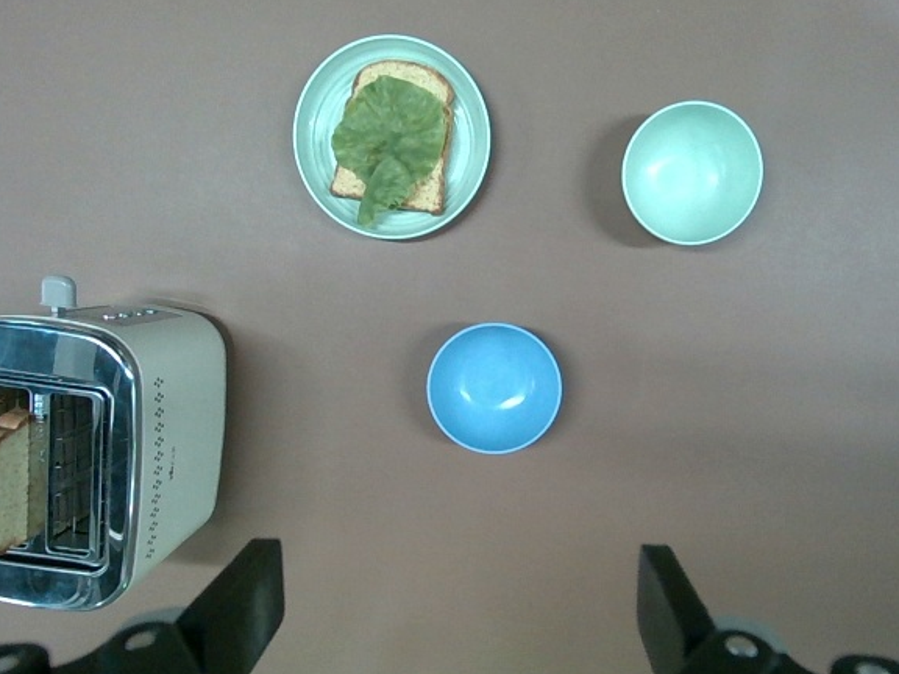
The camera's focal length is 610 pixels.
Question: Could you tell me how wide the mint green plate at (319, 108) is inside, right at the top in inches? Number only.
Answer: 7

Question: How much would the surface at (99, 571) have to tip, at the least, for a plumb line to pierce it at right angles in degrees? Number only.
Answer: 2

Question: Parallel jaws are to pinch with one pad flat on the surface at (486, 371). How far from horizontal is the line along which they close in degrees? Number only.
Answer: 88

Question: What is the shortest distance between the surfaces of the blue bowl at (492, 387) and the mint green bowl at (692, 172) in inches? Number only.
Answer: 6

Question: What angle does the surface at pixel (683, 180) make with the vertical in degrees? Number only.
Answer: 87

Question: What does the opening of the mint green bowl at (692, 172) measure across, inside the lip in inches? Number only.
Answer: 5

